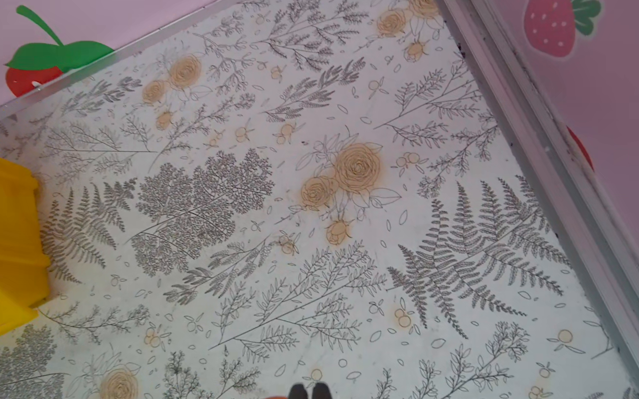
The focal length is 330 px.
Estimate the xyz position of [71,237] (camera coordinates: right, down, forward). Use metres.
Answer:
(-0.258, 0.037, 0.333)

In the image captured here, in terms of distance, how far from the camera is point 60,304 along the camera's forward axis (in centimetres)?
31.4

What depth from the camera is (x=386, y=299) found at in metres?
0.256

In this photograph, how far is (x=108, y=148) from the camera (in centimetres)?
35.6

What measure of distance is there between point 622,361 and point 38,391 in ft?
1.554

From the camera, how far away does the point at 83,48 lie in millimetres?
408

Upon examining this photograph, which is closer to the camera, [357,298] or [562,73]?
[357,298]

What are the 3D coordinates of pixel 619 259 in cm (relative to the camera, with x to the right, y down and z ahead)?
(22.4, 4.3, 25.1)

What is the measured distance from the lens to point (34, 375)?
0.978ft

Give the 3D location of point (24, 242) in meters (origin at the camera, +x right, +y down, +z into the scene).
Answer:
(-0.291, 0.041, 0.314)

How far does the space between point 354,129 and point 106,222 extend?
0.866 feet

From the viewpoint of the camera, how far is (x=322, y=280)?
0.884 feet

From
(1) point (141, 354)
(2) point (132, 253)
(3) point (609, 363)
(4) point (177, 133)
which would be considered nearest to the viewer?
(3) point (609, 363)

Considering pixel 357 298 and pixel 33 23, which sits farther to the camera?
pixel 33 23

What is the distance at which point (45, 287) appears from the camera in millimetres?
315

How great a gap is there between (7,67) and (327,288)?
46.5 cm

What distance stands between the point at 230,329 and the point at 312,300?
7.5cm

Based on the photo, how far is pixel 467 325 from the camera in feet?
0.785

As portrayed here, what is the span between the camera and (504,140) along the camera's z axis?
0.273 metres

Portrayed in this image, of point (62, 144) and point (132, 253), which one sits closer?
point (132, 253)

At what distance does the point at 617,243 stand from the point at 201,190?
351 mm

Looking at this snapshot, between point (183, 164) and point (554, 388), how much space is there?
1.147 feet

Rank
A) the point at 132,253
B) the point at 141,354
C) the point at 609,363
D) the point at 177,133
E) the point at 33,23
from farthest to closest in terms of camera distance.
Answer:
1. the point at 33,23
2. the point at 177,133
3. the point at 132,253
4. the point at 141,354
5. the point at 609,363
